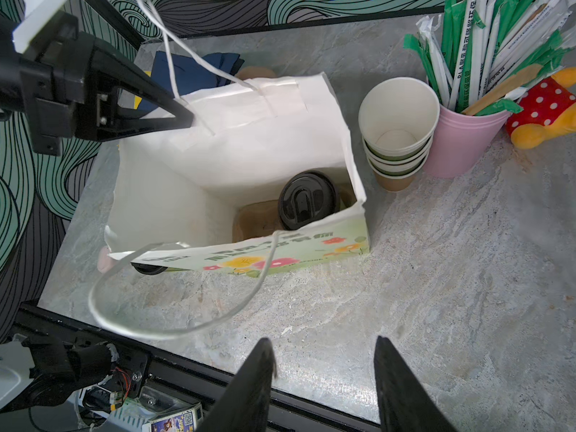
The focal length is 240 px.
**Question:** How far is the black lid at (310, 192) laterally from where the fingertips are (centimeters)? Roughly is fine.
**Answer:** 1 left

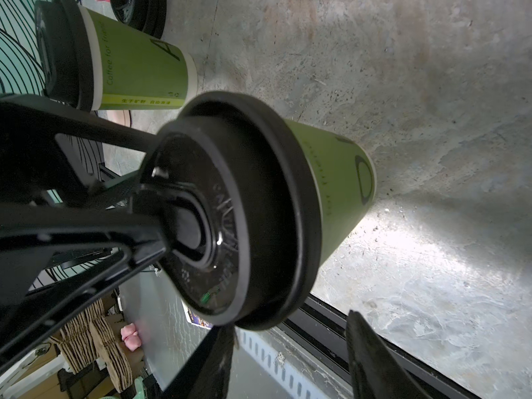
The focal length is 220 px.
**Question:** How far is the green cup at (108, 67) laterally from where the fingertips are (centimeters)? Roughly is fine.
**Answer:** 15 left

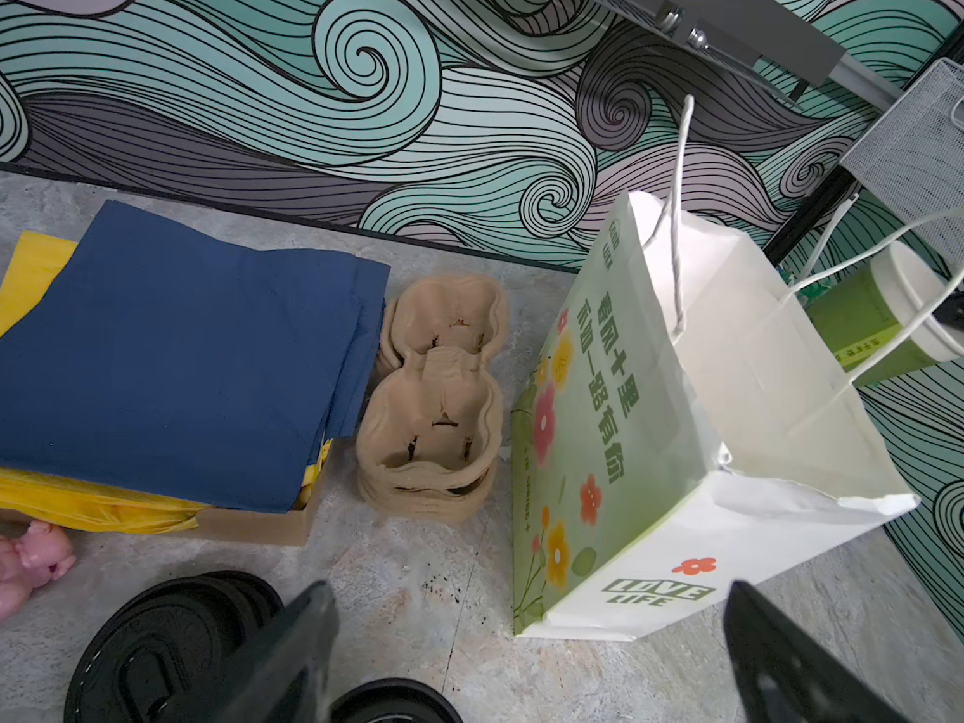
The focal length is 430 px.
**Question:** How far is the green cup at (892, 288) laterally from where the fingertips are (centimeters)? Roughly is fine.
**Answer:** 27 right

